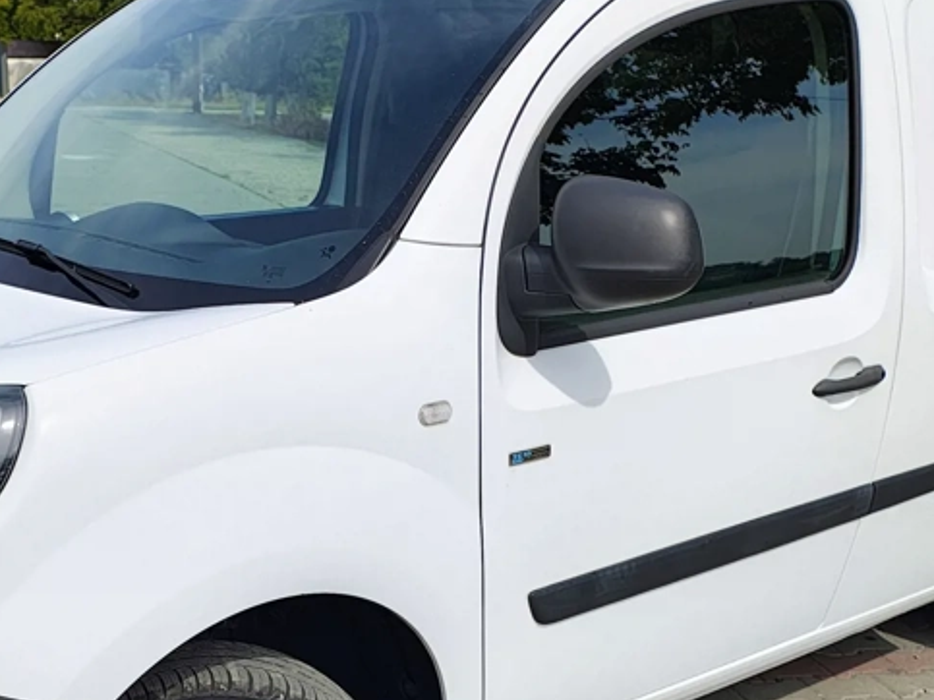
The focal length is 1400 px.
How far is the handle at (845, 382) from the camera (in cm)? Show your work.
Edge pixels: (811, 393), (886, 372)
Real size ≈ 14.8 cm
Apparent size = √((886 - 811)² + (393 - 372)²) = 78 px
Depth = focal length × real size / apparent size = 1400 × 14.8 / 78 = 265.6 cm
